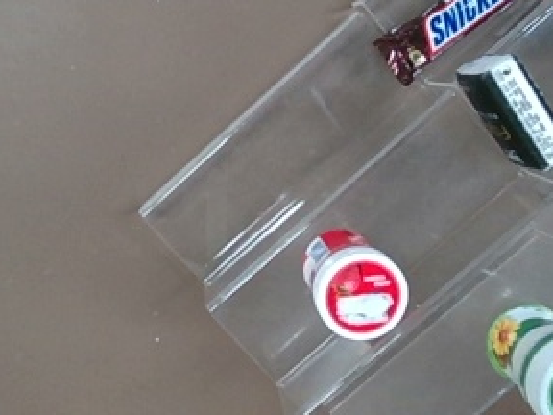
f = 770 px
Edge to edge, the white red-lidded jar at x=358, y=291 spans 47 mm.
